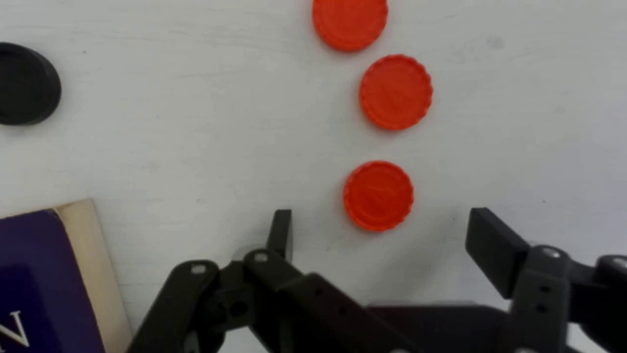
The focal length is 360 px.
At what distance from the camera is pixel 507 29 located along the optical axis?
0.16 metres

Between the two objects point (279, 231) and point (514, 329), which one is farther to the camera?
point (279, 231)

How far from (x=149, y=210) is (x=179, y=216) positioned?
1.3 centimetres

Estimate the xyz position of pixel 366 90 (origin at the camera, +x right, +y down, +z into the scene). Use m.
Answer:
(0.022, -0.038, 0.155)

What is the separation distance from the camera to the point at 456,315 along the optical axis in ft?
0.30

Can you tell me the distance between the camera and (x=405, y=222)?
168 millimetres

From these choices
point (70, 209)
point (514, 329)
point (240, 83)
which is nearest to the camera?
point (514, 329)

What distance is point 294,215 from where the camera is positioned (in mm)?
163

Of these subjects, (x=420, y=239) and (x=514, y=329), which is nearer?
(x=514, y=329)

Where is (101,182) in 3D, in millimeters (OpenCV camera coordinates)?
(-91, 2, 153)

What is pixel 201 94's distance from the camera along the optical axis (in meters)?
0.15

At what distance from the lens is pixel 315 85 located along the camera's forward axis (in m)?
0.16

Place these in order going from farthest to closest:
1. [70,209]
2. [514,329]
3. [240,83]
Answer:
[240,83]
[70,209]
[514,329]

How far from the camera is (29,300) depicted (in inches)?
5.04

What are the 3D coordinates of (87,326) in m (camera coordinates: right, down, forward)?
(-0.084, 0.054, 0.132)

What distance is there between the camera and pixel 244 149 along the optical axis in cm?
15.7

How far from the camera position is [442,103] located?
0.16m

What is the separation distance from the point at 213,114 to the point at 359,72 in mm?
66

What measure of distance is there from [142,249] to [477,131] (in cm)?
16.0

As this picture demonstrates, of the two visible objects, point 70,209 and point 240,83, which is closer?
point 70,209

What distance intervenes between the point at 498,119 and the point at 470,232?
0.05 m

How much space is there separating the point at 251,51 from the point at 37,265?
0.11 meters
